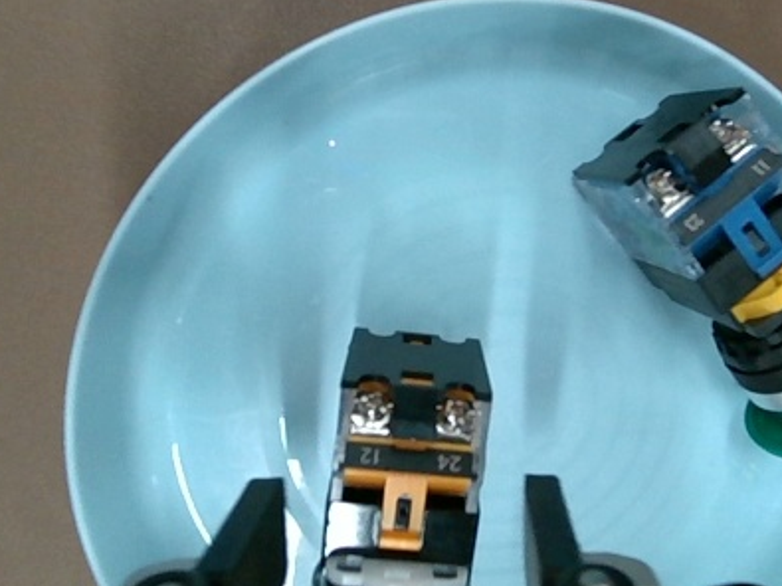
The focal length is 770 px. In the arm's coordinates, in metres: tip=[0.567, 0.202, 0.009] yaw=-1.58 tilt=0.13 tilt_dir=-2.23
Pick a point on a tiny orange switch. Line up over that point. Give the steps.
Tiny orange switch: pixel (406, 486)
Where the gripper would land: (405, 516)
Gap right in the image ~ 0.000 m
Gap up in the image ~ 0.019 m
Image right, in the arm's axes = (cos(yaw), sin(yaw)) = (cos(-1.58), sin(-1.58)) = (-0.009, -1.000)
Image up, in the arm's axes = (-sin(yaw), cos(yaw)) = (1.000, -0.009)
Move = gap right * image right + gap up * image up = 0.000 * (-0.009, -1.000) + 0.019 * (1.000, -0.009) = (0.019, 0.000) m
New position = tip + move = (0.567, 0.202) + (0.019, 0.000) = (0.586, 0.202) m
Length of the move = sqrt(0.019**2 + 0.000**2) = 0.019 m
Lined up to begin with (within 0.02 m)? 0.019 < 0.02, so yes
